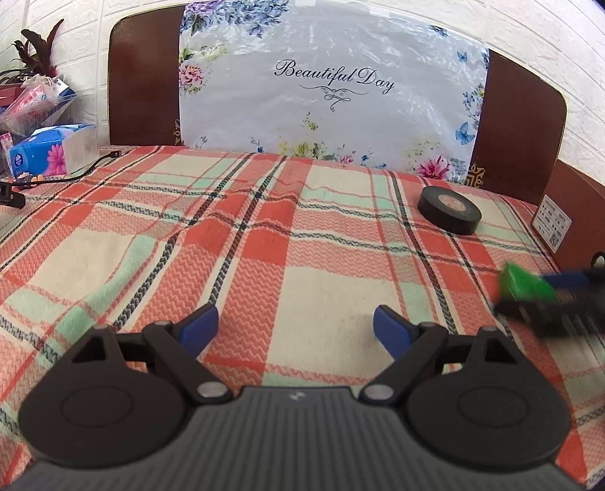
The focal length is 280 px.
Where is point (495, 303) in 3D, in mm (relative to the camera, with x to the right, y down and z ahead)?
(146, 43, 163)

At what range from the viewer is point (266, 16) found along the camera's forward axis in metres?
0.287

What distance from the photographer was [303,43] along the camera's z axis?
1.002 ft

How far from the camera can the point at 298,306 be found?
154 millimetres

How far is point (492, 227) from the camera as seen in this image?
0.263m

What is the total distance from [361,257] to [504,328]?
117mm

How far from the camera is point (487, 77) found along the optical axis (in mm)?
287

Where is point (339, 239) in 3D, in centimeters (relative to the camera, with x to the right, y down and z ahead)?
(3.4, -0.3, 21.0)

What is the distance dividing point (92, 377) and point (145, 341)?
0.027 m

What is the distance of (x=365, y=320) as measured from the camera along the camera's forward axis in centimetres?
14.9

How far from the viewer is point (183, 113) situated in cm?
37.2

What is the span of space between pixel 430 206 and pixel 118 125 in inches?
19.50

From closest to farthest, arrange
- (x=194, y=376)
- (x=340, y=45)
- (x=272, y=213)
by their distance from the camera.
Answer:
(x=194, y=376) → (x=272, y=213) → (x=340, y=45)

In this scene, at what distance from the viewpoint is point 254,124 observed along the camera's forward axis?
0.375 metres

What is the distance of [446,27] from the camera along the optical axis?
27.5 centimetres

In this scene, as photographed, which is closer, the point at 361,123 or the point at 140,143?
the point at 361,123

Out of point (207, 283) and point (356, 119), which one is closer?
point (207, 283)

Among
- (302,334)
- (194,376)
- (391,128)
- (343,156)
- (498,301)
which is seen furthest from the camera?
(343,156)

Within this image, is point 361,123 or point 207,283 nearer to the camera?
point 207,283

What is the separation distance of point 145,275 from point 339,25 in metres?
0.366

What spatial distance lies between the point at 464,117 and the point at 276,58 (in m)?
0.280

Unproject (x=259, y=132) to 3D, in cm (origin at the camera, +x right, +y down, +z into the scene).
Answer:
(-5.1, -16.0, 38.2)

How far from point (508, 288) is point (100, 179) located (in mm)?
407
